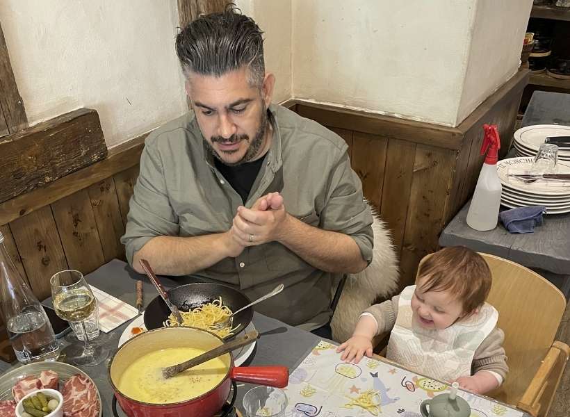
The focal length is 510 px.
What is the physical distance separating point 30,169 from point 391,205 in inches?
57.1

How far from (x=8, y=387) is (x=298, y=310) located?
852 mm

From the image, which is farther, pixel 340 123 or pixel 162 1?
pixel 340 123

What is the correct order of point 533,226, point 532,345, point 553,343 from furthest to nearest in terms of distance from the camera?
point 533,226
point 532,345
point 553,343

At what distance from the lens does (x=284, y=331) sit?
127 cm

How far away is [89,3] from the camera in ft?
4.81

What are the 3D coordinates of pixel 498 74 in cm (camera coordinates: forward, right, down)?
(230, 96, -60)

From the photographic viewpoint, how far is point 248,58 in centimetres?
136

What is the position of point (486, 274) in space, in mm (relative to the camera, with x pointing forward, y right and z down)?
(1354, 533, 175)

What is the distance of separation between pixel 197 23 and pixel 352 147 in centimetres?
105

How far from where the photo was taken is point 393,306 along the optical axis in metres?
1.55

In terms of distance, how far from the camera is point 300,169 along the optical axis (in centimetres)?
159

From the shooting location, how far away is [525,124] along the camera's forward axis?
2.75m

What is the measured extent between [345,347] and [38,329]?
2.37 feet

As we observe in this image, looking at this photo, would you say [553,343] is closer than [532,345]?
Yes

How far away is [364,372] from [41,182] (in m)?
0.99

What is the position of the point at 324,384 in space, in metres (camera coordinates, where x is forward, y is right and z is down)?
(1.11, 0.08, 0.38)

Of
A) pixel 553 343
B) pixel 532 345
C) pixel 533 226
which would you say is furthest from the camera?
pixel 533 226

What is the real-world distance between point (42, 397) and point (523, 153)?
2.20 metres

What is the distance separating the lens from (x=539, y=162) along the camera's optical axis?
2184 mm

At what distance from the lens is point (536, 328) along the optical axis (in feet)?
4.88

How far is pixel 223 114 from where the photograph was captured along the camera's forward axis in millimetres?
1380

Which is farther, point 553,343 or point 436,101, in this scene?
point 436,101
